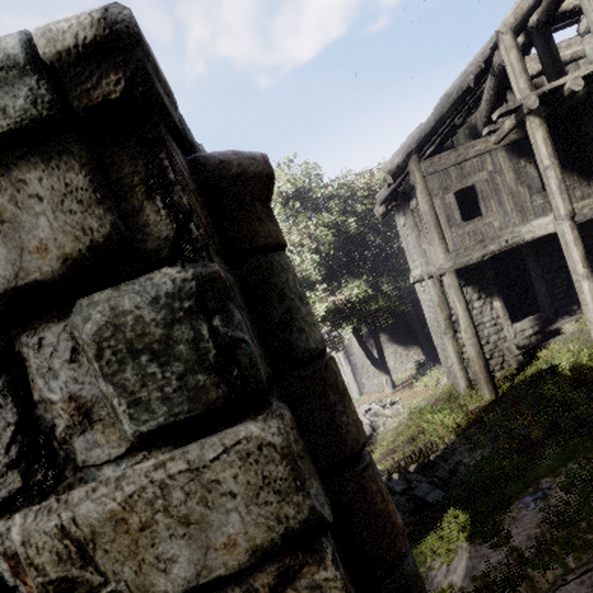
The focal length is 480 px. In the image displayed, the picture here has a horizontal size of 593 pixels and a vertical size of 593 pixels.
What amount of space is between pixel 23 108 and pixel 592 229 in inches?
609

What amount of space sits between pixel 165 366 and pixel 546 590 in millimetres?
5591

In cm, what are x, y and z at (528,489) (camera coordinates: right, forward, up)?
(372, 716, -309)

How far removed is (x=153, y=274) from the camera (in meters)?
1.96

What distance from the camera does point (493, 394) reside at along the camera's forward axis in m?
13.2

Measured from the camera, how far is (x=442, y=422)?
39.7 feet

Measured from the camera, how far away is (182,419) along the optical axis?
1.91m

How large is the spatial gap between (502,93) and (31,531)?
13.5 meters

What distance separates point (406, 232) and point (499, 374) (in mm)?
6256

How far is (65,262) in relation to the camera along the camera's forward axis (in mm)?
1932

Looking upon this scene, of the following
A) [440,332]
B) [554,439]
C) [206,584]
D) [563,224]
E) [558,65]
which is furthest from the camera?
[440,332]

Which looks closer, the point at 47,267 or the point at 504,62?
the point at 47,267

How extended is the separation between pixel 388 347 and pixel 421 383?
838 centimetres

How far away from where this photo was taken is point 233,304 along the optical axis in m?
1.99

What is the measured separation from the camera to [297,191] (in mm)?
22759

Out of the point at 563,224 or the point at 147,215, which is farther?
the point at 563,224

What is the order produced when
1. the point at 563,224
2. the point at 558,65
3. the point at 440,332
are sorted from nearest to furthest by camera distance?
the point at 563,224 < the point at 558,65 < the point at 440,332

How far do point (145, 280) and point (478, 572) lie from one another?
6.35 meters

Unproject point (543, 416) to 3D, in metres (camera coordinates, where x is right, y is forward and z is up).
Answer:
(5.52, 10.04, -2.69)

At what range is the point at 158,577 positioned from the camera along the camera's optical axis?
6.19ft

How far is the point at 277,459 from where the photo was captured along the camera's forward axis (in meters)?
1.92

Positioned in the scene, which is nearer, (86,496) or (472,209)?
(86,496)

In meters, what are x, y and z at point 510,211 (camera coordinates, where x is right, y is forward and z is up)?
(6.16, 13.42, 2.42)
